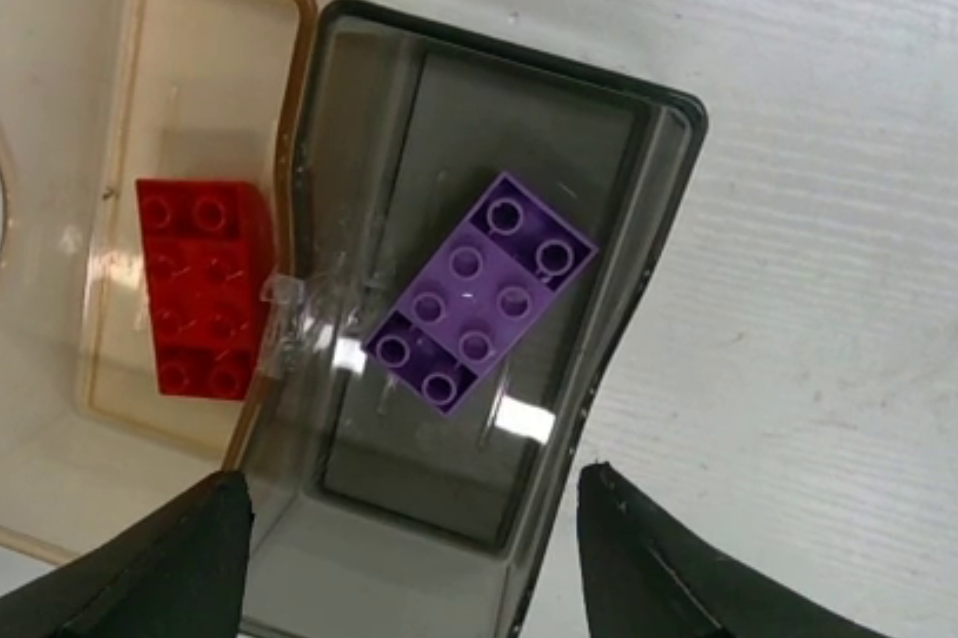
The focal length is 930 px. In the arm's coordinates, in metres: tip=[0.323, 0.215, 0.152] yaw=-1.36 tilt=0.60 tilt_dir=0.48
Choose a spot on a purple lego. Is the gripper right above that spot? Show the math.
Purple lego: at (504, 264)
Where the gripper would land: (495, 329)
Gap right in the picture ≈ 0.002 m
Gap up in the picture ≈ 0.018 m
Picture right, in the arm's axes = (cos(yaw), sin(yaw)) = (cos(-1.36), sin(-1.36)) = (0.209, -0.978)
Picture up, in the arm's axes = (-sin(yaw), cos(yaw)) = (0.978, 0.209)
Move = gap right × picture right + gap up × picture up = 0.002 × (0.209, -0.978) + 0.018 × (0.978, 0.209) = (0.018, 0.002) m
New position = tip + move = (0.323, 0.215) + (0.018, 0.002) = (0.341, 0.217) m
Distance to move = √(0.018² + 0.002²) = 0.018 m
Lined up (within 0.02 m)? 0.018 < 0.02, so yes
